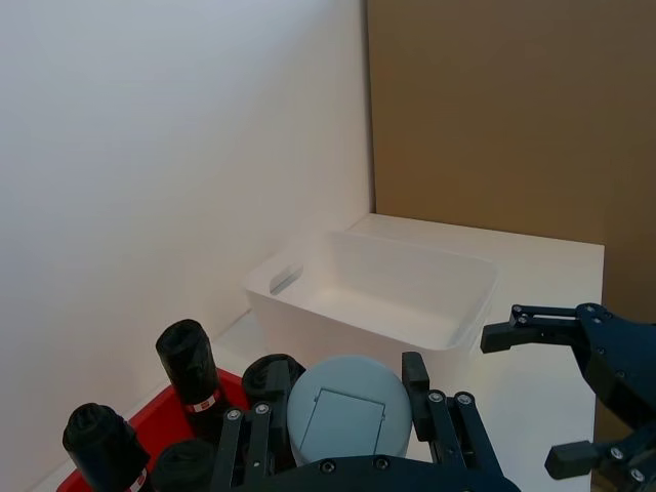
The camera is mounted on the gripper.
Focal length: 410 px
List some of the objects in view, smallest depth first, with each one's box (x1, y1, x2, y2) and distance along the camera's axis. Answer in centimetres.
black plastic bag roll: [152, 440, 215, 492]; 24.7 cm
black plastic bag roll: [63, 403, 153, 492]; 28.9 cm
black plastic bag roll: [242, 354, 305, 406]; 31.5 cm
black plastic bag roll: [156, 320, 230, 444]; 35.4 cm
red plastic bin: [57, 370, 248, 492]; 42.3 cm
white plastic bin: [245, 233, 498, 391]; 68.0 cm

